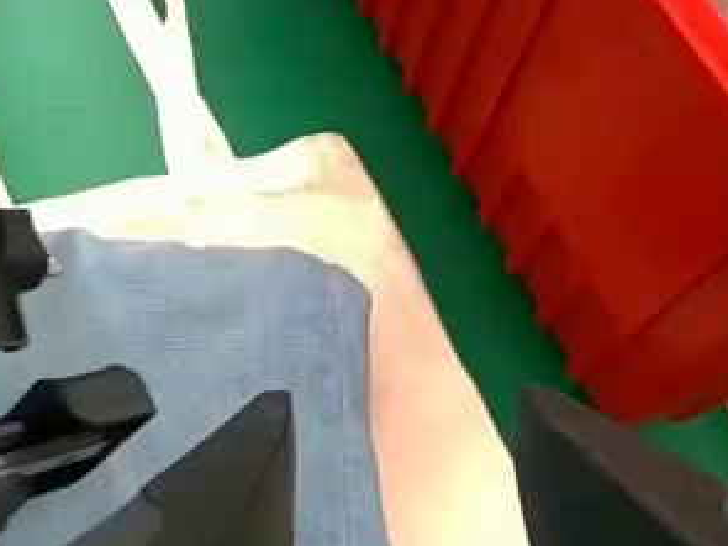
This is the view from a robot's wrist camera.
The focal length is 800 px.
Input: How far is point (398,448) from me, looking through this camera, in metres? Roughly is fine.
Output: 0.39 meters, roughly.
Input: Which is farther from the spot the photo was taken from, point (637,147) or point (193,134)?
Output: Point (193,134) is the more distant one.
Input: Point (344,156) is how far from the camera, in metres? Roughly is fine.
Output: That's 0.47 meters.
Input: How far away does point (489,119) sit from the point where this was shot, in metres? Roughly is fine.
Output: 0.41 meters, roughly.
Input: In three-dimensional space, how far apart are point (344,156) and point (193,134), in metres? Roughly is fine.
Output: About 0.09 meters.
Input: Please estimate how far point (637,147) lies from point (359,149). I need it in metres. Roughly is fine.
Output: About 0.19 meters.
